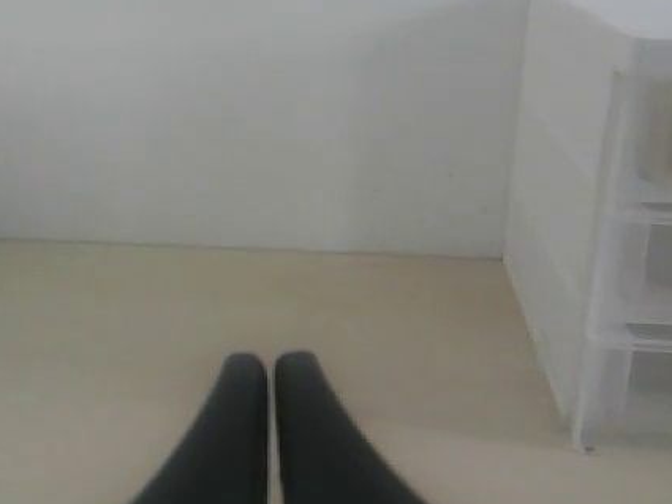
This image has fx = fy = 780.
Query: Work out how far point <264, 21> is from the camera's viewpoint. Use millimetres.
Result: approximately 596 mm
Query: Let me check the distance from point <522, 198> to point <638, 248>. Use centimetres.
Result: approximately 18.0 cm
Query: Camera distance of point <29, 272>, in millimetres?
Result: approximately 640 mm
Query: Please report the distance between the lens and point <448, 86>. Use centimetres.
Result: approximately 61.1 cm
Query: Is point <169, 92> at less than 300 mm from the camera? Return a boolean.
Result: false
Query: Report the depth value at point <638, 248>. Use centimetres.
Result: approximately 42.1 cm
